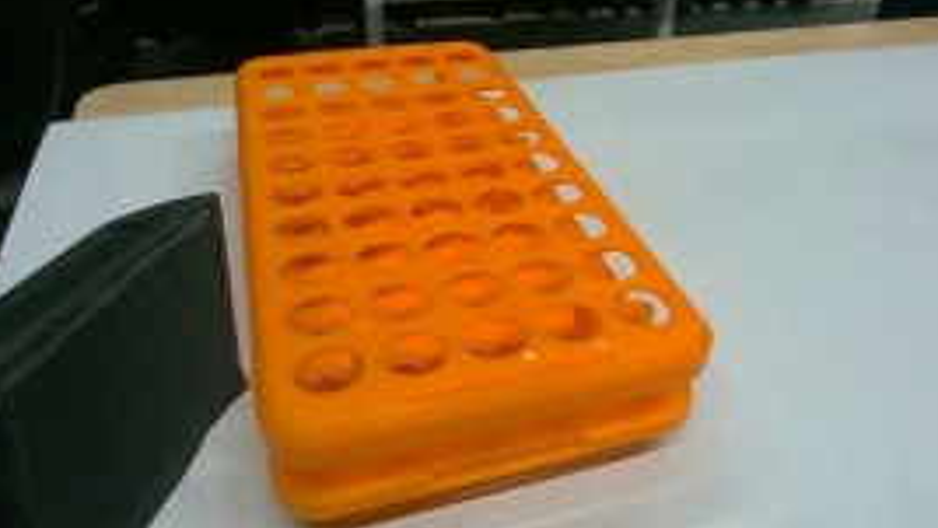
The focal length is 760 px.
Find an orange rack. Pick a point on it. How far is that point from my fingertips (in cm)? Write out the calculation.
Where the fingertips would meet: pixel (596, 247), depth ≈ 11.4 cm
Orange rack: pixel (484, 337), depth ≈ 21.9 cm
Ahead = object depth − fingertip depth = 21.9 − 11.4 = 10.5 cm
Right of the fingertips ≈ -2.3 cm
Down from the fingertips ≈ 3.3 cm
Total distance = √(ahead² + right² + down²) = √(10.5² + (-2.3)² + 3.3²) = 11.2 cm
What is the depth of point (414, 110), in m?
0.33
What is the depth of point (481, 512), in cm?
21.9
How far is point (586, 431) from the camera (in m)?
0.22
